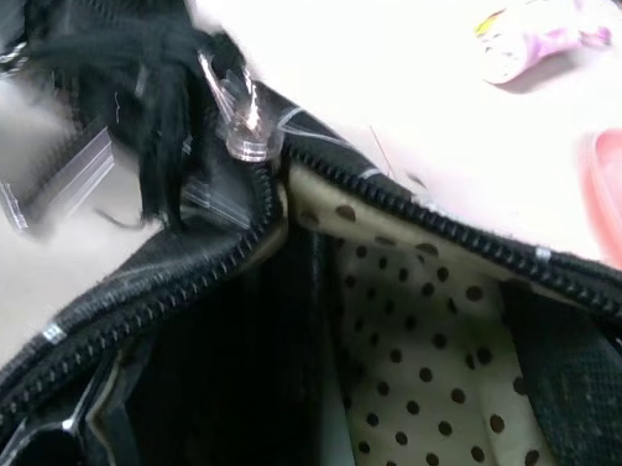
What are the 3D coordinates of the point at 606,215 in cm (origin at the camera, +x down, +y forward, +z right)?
(-1.2, 35.4, 21.1)

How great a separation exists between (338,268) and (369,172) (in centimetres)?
4.5

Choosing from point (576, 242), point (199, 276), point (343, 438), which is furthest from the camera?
point (576, 242)

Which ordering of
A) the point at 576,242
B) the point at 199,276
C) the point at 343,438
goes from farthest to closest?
1. the point at 576,242
2. the point at 343,438
3. the point at 199,276

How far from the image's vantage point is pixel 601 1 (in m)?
0.56

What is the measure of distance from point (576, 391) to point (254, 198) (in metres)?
0.05

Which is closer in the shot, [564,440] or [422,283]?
[564,440]

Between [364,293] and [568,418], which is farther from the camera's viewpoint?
[364,293]

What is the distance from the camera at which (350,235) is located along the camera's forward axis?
0.07 meters

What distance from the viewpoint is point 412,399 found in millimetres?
99

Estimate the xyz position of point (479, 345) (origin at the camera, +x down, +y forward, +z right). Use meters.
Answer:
(0.021, 0.092, 0.031)

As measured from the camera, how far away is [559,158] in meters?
0.39

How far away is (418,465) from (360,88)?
0.32 m

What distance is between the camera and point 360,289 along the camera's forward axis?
104mm

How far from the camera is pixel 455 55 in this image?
0.43 m

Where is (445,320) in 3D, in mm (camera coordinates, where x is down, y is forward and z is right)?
(17, 96, 26)

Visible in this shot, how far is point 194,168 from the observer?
73 mm

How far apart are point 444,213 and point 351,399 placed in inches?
2.21

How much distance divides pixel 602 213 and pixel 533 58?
133 mm

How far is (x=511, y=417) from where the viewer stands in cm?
8.7

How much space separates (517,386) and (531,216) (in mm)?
285

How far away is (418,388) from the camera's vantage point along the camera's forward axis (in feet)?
0.32

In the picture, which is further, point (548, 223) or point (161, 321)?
point (548, 223)
